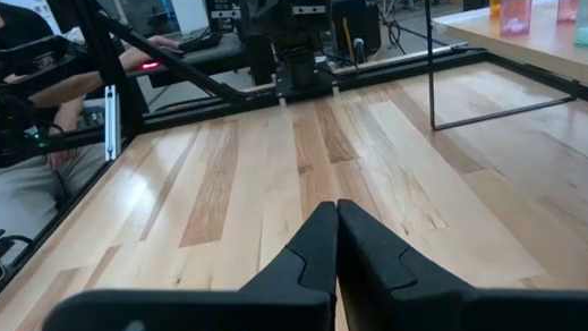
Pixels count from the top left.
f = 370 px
The segment joining the person near (1,184) and pixel (548,244) has a length of 88.2 cm.
From the lens, the person near (1,184) is about 71.4 cm away.
The Euclidean distance from pixel (154,145) to pixel (373,83) measures 41.8 cm.
Looking through the camera, pixel (381,98) is about 62.1 cm away.
Pixel (154,145) has a depth from the camera of 63.4 cm.
